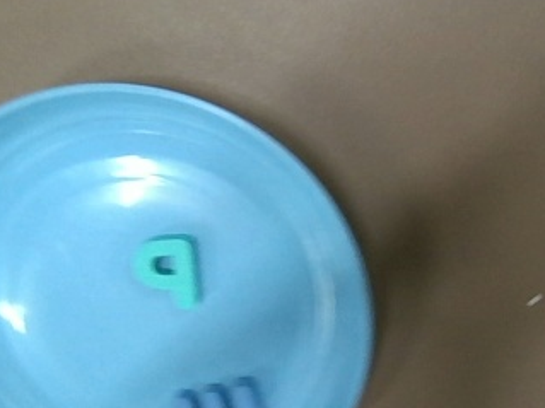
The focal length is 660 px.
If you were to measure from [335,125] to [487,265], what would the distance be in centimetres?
9.0

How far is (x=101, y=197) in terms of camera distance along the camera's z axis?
287 mm

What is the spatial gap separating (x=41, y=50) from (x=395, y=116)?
0.146 metres

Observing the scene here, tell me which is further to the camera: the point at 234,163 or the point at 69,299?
the point at 69,299

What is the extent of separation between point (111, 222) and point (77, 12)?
0.085m

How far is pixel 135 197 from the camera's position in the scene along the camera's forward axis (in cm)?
28.5

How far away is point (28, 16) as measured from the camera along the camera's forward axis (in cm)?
27.8

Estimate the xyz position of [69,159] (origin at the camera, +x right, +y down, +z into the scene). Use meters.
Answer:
(-0.083, -0.018, 0.283)

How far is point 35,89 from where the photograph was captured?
0.284m

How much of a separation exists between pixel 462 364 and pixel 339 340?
0.198 ft

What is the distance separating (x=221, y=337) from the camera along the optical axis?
29.3cm

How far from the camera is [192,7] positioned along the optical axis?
0.271 meters

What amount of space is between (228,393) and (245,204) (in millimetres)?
88

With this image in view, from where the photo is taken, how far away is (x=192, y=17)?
0.272m

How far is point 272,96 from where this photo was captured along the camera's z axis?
0.903 feet

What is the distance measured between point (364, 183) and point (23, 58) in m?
0.148

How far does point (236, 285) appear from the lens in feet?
0.945

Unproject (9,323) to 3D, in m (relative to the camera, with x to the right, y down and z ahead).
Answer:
(-0.115, 0.053, 0.300)

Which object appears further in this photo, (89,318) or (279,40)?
(89,318)

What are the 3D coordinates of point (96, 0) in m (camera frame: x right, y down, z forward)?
(-0.069, -0.080, 0.274)

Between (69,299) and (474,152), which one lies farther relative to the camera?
(69,299)
